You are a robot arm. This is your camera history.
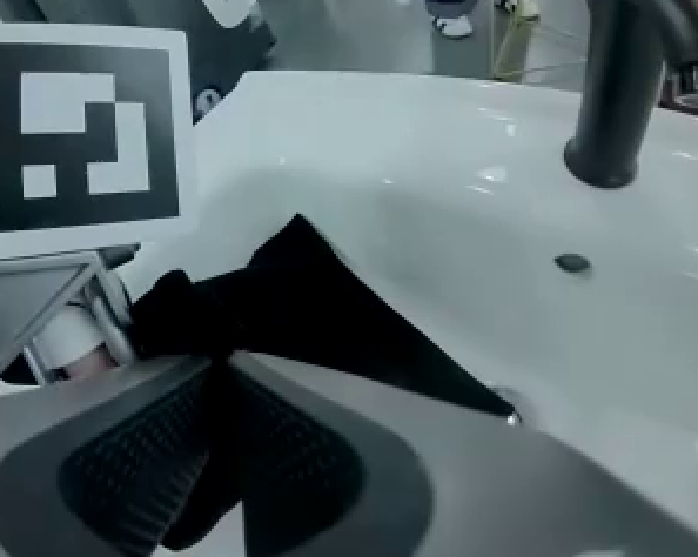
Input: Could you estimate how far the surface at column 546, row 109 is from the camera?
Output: approximately 23.0 cm
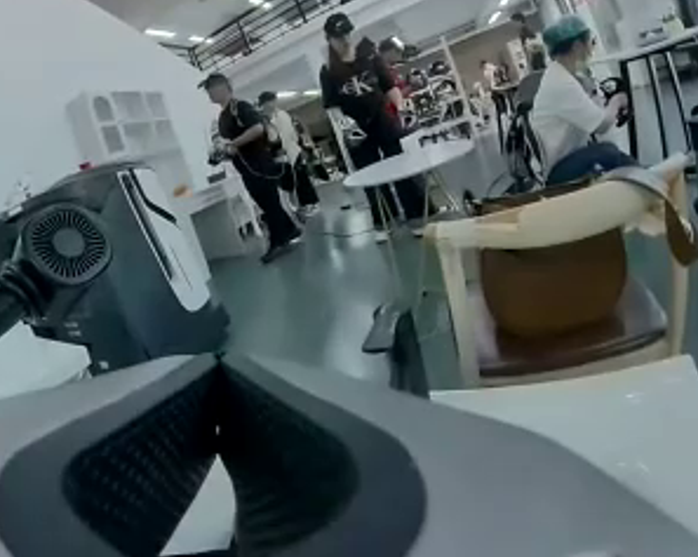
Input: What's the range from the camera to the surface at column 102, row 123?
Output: approximately 219.0 cm
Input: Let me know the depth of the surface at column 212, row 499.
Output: approximately 46.9 cm
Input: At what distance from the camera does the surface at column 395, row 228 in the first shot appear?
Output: approximately 26.6 cm
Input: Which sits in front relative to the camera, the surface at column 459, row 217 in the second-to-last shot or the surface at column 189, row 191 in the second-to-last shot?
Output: the surface at column 189, row 191 in the second-to-last shot
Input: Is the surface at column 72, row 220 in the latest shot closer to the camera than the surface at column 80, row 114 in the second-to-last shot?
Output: nope
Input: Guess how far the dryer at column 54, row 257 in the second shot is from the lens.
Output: approximately 19.6 cm
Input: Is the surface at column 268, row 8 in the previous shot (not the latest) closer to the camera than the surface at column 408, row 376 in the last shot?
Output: nope
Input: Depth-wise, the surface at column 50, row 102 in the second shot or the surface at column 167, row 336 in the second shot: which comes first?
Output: the surface at column 167, row 336 in the second shot
